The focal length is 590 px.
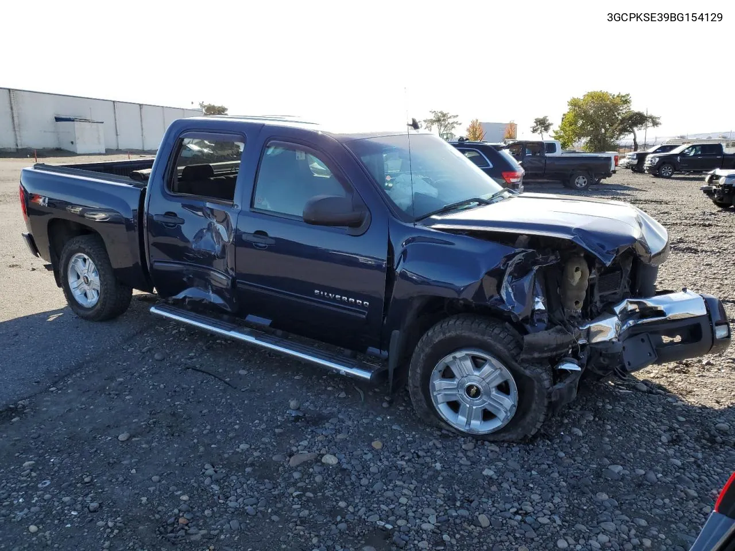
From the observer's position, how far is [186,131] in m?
4.89

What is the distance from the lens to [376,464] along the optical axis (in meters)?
3.47

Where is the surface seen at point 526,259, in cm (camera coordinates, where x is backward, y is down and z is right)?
(-341, -9, 92)

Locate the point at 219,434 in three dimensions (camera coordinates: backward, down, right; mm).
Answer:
(-3791, 1029, -959)

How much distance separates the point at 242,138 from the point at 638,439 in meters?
3.46

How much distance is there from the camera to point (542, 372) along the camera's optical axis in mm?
3434

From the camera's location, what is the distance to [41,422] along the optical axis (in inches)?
155

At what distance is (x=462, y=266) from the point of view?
11.3 ft

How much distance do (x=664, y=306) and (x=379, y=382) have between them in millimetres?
1950

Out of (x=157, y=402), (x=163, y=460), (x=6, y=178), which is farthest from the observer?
(x=6, y=178)

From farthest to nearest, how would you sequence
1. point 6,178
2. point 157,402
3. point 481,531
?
point 6,178 > point 157,402 > point 481,531

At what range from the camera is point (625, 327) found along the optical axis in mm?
3729

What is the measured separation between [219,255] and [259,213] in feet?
1.67

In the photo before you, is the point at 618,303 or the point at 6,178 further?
the point at 6,178

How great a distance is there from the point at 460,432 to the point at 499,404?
1.03 ft

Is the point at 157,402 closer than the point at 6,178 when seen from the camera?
Yes

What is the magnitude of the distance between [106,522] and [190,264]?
2.21m

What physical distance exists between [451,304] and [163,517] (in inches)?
80.7

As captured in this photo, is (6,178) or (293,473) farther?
(6,178)

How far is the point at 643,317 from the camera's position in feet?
12.6

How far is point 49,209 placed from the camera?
18.4 ft

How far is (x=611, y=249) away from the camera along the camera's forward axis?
11.0 feet

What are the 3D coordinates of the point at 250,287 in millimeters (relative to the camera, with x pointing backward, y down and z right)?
(-4410, 88, -882)
